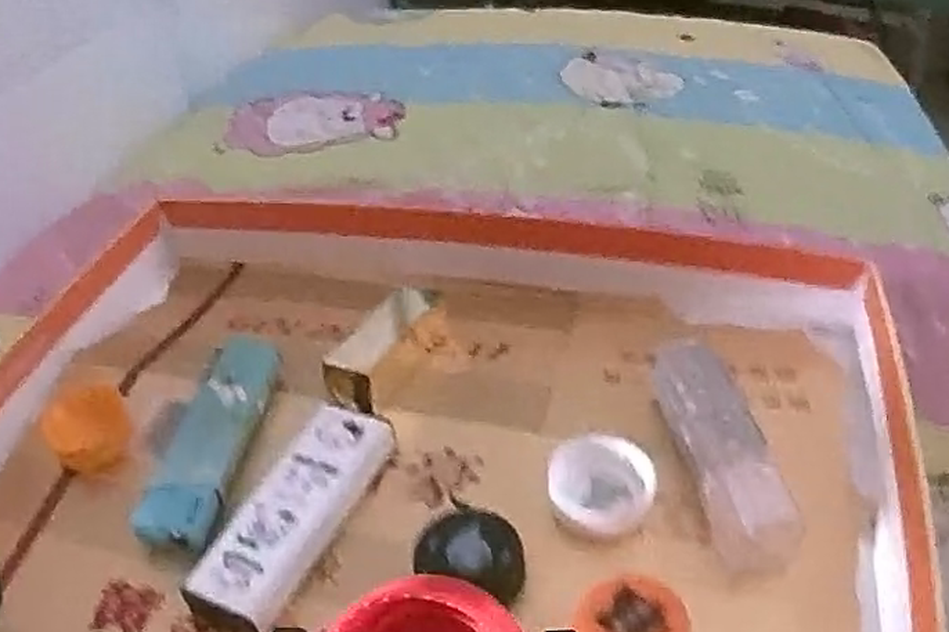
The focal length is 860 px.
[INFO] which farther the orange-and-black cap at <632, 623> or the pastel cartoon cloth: pastel cartoon cloth
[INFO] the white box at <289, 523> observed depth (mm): 232
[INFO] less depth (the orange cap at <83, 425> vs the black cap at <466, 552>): black cap
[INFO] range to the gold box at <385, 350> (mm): 274
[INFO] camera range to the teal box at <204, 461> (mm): 253
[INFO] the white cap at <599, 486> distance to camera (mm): 238
